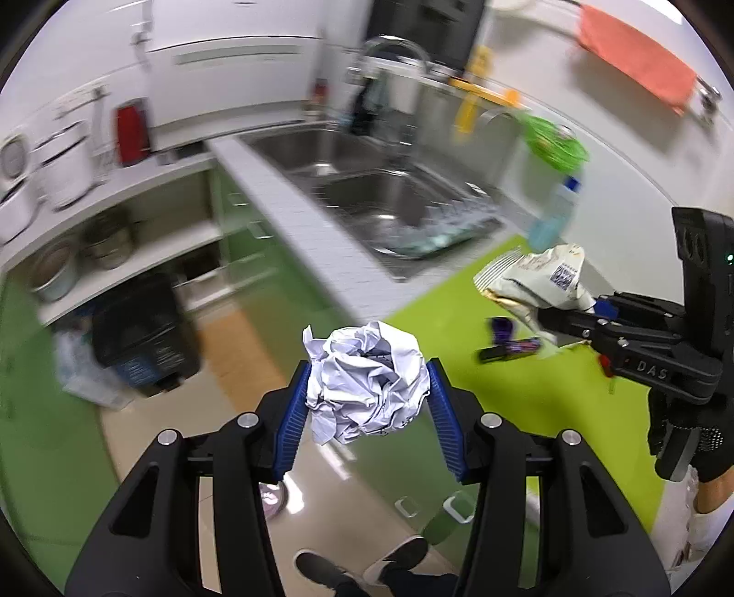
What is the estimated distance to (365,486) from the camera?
0.886 meters

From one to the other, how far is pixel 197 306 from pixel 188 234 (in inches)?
14.05

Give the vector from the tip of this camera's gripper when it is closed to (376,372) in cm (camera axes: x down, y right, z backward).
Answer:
(-0.7, 0.4, 3.0)

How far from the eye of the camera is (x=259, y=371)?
112.0 cm

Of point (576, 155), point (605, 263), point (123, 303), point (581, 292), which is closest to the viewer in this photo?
point (581, 292)

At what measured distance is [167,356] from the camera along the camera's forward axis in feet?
2.767

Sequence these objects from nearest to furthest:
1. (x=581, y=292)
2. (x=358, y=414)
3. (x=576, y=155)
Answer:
(x=358, y=414) < (x=581, y=292) < (x=576, y=155)

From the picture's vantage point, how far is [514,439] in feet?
0.205

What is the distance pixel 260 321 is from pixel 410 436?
768 mm

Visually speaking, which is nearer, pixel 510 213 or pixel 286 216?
pixel 286 216

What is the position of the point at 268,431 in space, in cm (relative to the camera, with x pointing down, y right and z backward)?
(3.9, -2.9, -7.3)

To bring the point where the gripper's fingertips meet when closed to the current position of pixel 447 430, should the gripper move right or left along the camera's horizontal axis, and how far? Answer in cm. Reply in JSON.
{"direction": "right", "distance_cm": 2.5}

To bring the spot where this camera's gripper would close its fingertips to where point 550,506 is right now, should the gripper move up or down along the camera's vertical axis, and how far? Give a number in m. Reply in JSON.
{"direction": "down", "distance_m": 0.021}

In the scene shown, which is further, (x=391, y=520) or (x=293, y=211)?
(x=391, y=520)

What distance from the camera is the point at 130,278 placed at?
2.776 feet

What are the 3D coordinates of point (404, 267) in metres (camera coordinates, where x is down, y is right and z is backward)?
(-0.049, 0.063, -0.458)

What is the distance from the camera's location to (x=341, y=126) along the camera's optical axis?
91.2 cm

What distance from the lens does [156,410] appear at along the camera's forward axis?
2.879 ft

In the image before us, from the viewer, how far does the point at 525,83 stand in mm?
452

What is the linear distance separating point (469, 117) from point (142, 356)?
1.180 metres

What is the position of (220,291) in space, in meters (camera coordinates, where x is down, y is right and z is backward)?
(-0.026, -0.697, -1.227)

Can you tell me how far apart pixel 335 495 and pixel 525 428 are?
2.744ft

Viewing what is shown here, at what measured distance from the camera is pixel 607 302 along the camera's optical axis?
0.154 meters

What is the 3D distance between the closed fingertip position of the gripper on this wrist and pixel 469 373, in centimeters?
26.5

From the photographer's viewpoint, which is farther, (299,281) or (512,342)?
(299,281)

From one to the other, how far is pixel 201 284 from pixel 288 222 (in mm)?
884
